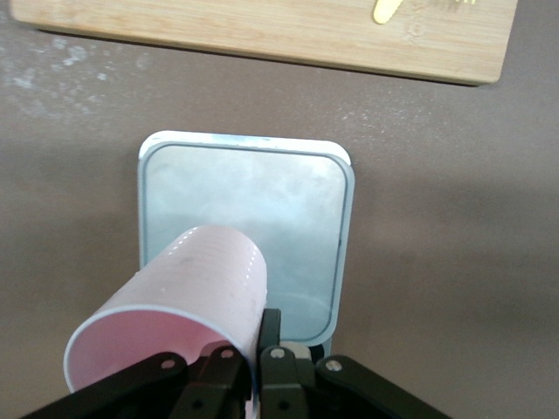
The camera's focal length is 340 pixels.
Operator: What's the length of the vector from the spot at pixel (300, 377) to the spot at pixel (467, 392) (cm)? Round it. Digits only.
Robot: 29
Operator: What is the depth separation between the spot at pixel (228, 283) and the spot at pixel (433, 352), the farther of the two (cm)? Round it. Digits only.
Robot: 17
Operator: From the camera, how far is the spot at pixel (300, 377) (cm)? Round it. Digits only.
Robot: 11
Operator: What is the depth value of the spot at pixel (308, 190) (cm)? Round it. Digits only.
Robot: 22
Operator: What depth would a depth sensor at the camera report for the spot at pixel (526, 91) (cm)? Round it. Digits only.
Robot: 26
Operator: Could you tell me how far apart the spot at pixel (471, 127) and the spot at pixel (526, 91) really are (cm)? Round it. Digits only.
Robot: 5
